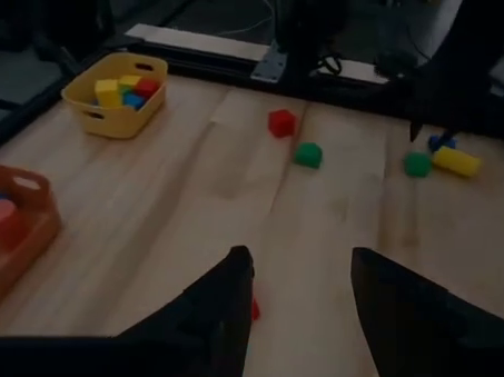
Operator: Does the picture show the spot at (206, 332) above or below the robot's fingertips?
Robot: Below.
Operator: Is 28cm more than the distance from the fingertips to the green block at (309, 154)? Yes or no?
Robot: No.
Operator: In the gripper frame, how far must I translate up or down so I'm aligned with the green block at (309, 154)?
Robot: Down by 5.2cm.
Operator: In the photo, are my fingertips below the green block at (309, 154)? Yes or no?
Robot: Yes.
